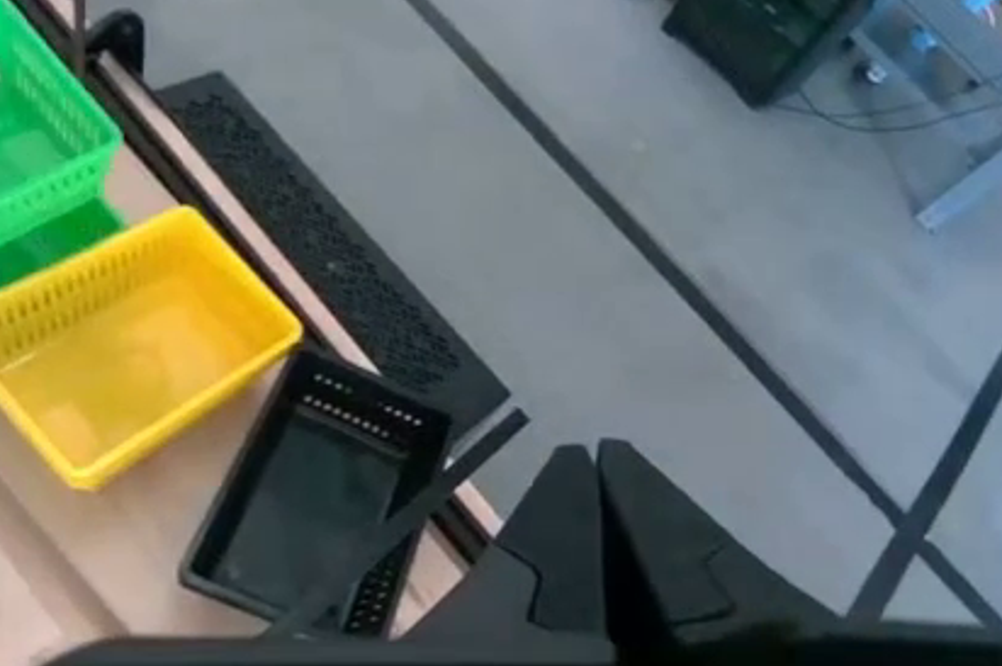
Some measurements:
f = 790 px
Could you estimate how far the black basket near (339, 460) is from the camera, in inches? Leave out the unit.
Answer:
20.4
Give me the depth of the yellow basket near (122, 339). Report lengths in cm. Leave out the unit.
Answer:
49.8
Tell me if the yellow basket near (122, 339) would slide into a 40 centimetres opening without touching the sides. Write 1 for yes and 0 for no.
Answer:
1
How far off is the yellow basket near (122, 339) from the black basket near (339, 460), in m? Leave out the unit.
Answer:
0.158
